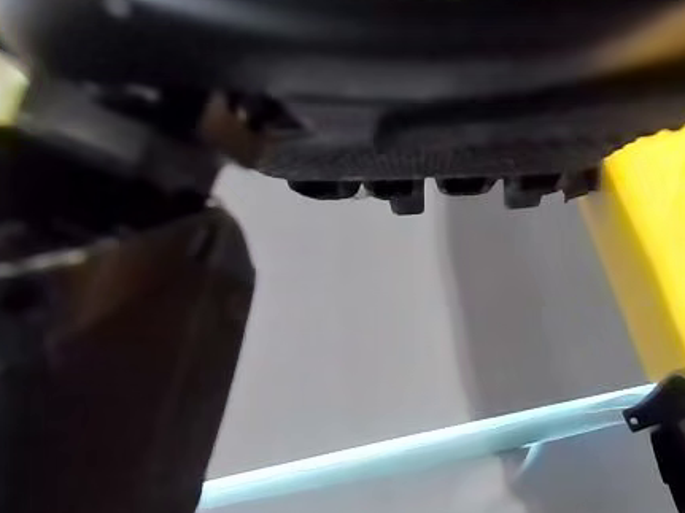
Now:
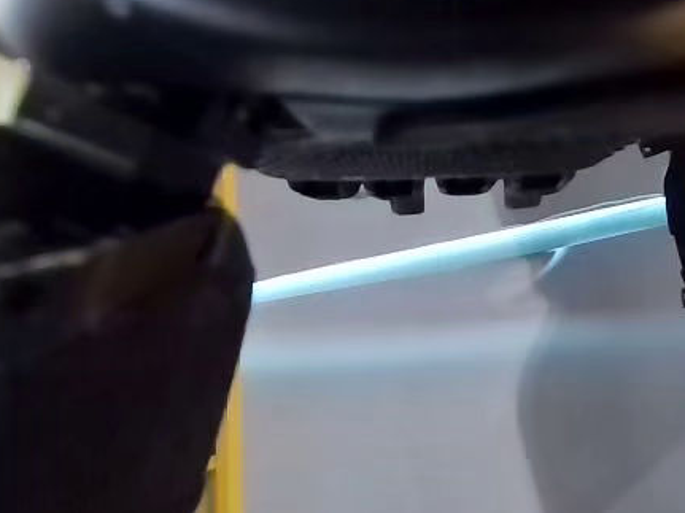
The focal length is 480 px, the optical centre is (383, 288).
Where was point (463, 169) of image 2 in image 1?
on the gripper
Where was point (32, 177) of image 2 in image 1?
on the gripper
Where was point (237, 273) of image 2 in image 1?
on the gripper
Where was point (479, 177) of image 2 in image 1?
on the gripper
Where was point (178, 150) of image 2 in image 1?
on the gripper
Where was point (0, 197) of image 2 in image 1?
on the gripper
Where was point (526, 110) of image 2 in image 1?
on the gripper
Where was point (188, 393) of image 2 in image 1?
on the gripper
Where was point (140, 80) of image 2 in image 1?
on the gripper
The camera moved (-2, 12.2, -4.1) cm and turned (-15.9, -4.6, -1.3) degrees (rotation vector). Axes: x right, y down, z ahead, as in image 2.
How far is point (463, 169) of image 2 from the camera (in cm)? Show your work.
Match in image 1: it moves with the camera, so can't triangulate
Depth ≈ 7.6 cm
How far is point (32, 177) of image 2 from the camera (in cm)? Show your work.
Match in image 1: it moves with the camera, so can't triangulate
Depth ≈ 4.7 cm
